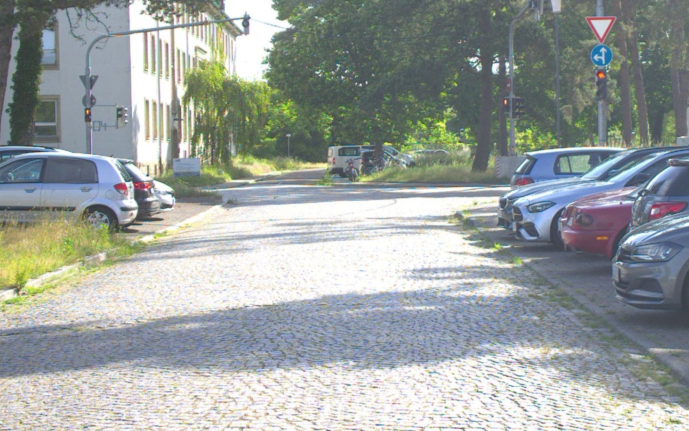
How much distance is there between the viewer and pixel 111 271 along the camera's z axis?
21434 mm

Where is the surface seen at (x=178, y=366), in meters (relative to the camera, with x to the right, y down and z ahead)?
(-1.15, 1.04, 11.21)

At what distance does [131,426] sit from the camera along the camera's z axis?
8.93 m

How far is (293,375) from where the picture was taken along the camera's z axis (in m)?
10.7

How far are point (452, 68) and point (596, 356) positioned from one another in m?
57.9

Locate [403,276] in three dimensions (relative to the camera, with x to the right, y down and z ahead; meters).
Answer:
(0.70, 0.72, 19.04)

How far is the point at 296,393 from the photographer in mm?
10004

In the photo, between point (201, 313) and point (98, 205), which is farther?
point (98, 205)

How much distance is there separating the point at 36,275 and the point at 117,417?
9317 mm

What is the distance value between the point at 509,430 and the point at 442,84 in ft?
215

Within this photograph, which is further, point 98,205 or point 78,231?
point 98,205

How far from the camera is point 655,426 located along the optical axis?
900 centimetres

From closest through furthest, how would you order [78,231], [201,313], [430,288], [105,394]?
[105,394] → [201,313] → [430,288] → [78,231]

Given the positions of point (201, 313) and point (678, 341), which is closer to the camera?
point (678, 341)

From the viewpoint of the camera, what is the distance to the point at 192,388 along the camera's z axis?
10.3 meters

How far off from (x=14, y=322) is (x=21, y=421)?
232 inches

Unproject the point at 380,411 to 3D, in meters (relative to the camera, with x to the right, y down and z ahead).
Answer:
(0.21, 1.11, 9.21)

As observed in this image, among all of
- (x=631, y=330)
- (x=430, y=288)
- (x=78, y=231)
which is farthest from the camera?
(x=78, y=231)

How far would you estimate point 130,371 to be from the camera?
36.2 ft

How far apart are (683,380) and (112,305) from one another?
22.6 ft

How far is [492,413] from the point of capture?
915 centimetres

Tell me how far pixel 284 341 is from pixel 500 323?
2372mm

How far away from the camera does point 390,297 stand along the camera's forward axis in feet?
53.5
